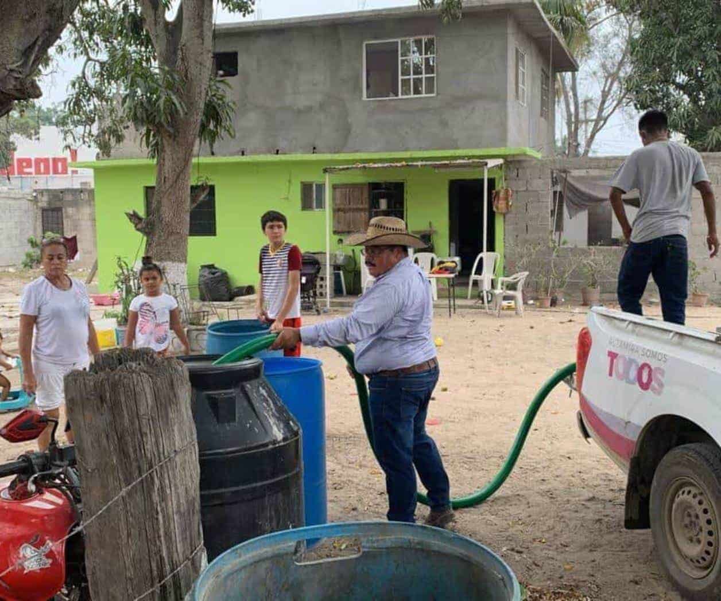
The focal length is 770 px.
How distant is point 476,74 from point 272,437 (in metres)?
14.7

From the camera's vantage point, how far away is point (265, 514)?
2.96 metres

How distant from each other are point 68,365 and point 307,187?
42.2 feet

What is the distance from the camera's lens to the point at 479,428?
6695mm

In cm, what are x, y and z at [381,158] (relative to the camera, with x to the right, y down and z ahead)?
(45, -306, 1669)

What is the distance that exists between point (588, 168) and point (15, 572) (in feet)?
49.3

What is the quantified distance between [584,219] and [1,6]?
22151 millimetres

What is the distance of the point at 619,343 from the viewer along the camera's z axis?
382 centimetres

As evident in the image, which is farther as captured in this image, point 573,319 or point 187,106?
point 573,319

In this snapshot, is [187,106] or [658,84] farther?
[658,84]

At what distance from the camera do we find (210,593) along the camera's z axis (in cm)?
216

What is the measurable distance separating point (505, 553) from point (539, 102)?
17.1 meters

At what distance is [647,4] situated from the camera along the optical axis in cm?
1916

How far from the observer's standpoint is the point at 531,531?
4.49 metres

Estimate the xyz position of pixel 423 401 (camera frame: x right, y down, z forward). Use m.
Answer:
(0.34, 0.55, 4.18)

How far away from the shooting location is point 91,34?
39.3 feet

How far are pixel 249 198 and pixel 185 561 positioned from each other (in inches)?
633

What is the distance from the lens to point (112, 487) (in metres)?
2.32

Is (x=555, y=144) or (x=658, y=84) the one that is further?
(x=555, y=144)

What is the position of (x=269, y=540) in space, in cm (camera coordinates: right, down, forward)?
(-28, 74, 240)

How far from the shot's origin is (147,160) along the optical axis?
59.8 ft

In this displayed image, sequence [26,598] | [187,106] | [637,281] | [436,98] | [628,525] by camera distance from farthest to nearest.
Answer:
[436,98] > [187,106] > [637,281] > [628,525] > [26,598]

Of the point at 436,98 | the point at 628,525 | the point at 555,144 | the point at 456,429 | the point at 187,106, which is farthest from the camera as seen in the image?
the point at 555,144
